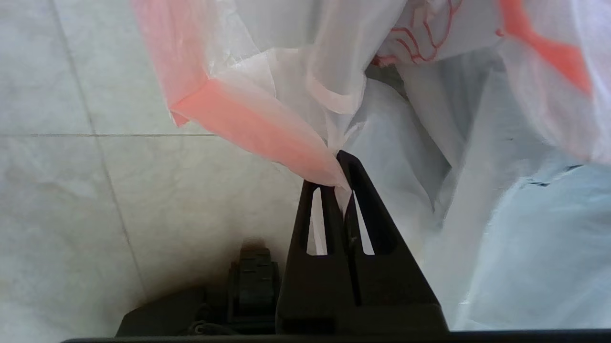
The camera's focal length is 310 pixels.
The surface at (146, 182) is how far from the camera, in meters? 0.474 meters
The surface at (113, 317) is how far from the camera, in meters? 0.619 meters
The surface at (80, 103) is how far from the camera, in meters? 0.401 meters
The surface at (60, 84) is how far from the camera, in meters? 0.386 meters
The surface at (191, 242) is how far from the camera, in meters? 0.548 meters
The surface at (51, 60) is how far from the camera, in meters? 0.371 meters
